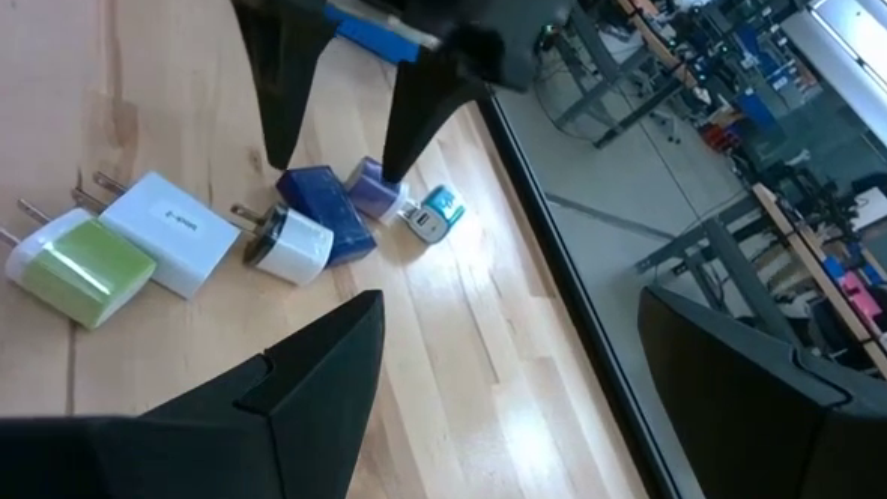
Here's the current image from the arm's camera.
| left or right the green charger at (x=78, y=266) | left |
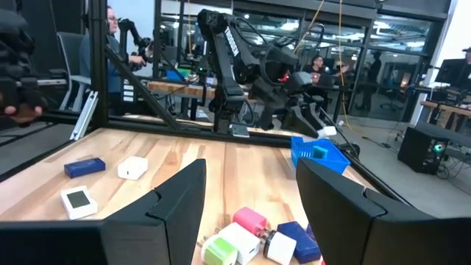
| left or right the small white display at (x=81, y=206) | left |
